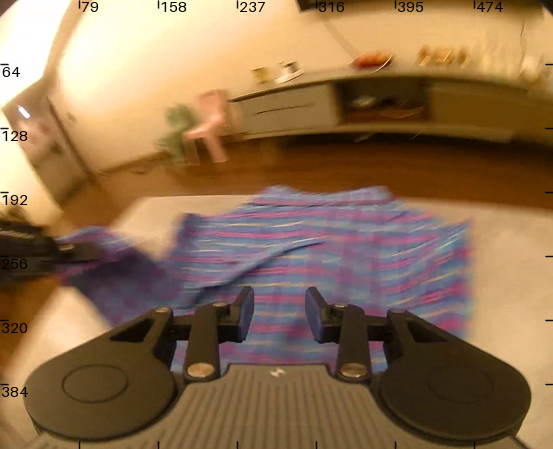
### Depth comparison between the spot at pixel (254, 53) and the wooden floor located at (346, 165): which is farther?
The spot at pixel (254, 53).

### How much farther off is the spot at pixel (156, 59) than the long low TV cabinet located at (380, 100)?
0.47 metres.

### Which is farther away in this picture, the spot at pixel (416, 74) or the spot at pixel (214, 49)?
The spot at pixel (214, 49).

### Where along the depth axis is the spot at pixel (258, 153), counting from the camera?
1.73 metres.

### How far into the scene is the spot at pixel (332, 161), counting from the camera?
1.34 metres.

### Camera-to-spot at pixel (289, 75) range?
1.35 metres.

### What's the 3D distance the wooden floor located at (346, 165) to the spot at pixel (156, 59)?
1.99 metres.

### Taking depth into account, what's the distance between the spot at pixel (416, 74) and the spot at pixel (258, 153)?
1.15 metres.

